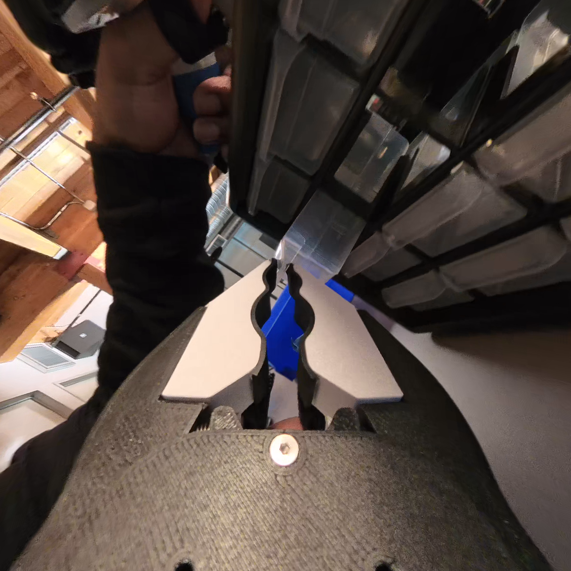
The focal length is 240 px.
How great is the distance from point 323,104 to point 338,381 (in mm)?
118

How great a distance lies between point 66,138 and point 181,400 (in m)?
3.466

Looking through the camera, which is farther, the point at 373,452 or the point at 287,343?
the point at 287,343

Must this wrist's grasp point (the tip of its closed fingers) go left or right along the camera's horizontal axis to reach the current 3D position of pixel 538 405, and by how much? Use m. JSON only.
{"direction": "right", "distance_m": 0.130}

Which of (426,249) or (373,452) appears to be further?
(426,249)

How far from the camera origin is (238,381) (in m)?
0.068

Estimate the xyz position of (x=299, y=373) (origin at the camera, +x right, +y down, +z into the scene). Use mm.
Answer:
(5, 30, 81)

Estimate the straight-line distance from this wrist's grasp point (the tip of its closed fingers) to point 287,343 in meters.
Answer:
0.260

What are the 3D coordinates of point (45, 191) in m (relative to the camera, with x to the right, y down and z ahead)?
(-2.508, -0.976, 2.499)

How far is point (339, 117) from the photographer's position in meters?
0.112

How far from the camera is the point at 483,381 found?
0.152m

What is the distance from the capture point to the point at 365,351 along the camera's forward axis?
79mm

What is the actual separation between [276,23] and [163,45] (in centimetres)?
7.1

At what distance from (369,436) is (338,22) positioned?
0.426ft

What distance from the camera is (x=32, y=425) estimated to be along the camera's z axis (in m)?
2.216

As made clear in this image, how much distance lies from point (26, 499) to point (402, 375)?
1.016 ft

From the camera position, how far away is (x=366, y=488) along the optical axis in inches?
1.79

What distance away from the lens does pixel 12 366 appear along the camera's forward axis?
2545 mm

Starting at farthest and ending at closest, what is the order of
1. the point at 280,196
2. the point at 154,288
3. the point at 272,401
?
the point at 272,401 > the point at 154,288 > the point at 280,196

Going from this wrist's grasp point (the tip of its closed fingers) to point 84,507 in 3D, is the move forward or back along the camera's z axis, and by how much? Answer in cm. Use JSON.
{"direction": "back", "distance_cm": 10.8}

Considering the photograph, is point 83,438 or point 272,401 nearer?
point 83,438

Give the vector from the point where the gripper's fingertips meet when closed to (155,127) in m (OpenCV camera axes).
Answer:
(-0.083, -0.088, 0.003)

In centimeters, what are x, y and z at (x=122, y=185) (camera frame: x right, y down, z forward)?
(-12.0, -7.4, 17.6)

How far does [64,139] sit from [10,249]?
4.226 feet

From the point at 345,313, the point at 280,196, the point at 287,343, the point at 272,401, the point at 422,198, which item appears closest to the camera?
the point at 345,313

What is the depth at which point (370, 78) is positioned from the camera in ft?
0.303

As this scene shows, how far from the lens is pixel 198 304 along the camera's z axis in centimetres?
22.3
